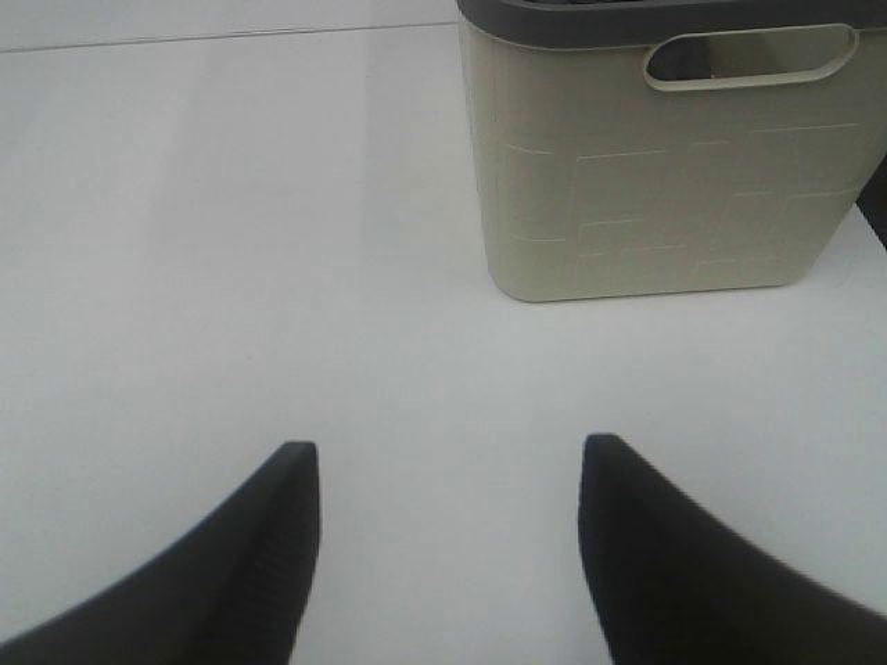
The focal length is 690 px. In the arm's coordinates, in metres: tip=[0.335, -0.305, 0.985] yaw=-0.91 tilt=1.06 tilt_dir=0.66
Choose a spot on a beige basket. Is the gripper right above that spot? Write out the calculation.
Beige basket: at (653, 182)
Going straight down, the gripper lands: below the image
Gap right in the image ≈ 0.119 m
Gap up in the image ≈ 0.236 m
Image right, in the arm's axes = (cos(yaw), sin(yaw)) = (cos(-0.91), sin(-0.91)) = (0.614, -0.790)
Image up, in the arm's axes = (-sin(yaw), cos(yaw)) = (0.790, 0.614)
Move = gap right · image right + gap up · image up = 0.119 · (0.614, -0.790) + 0.236 · (0.790, 0.614) = (0.260, 0.051) m
New position = tip + move = (0.335, -0.305) + (0.260, 0.051) = (0.595, -0.254) m
Distance to move = √(0.260² + 0.051²) = 0.265 m
Lined up (within 0.02 m)? 0.265 ≥ 0.02, so no
